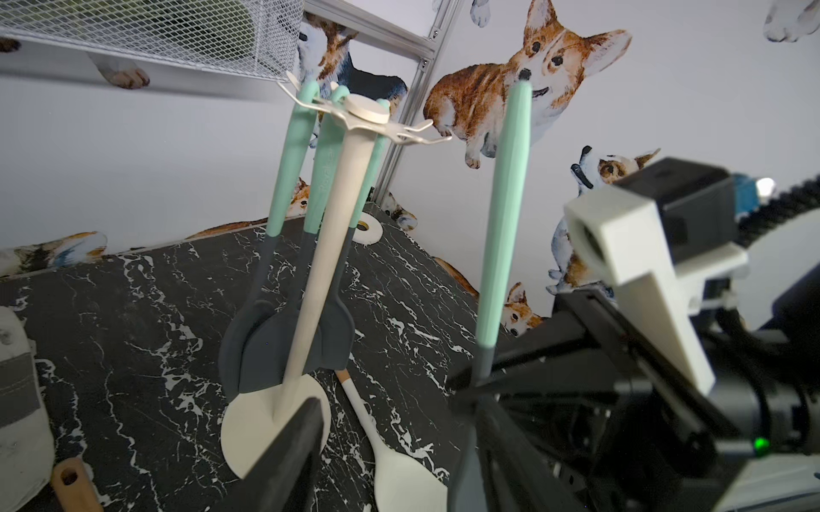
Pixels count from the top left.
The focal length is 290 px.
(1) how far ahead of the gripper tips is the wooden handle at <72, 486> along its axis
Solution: About 3.4 in
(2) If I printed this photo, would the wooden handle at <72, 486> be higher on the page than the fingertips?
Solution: No
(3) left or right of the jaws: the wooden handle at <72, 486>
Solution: Left
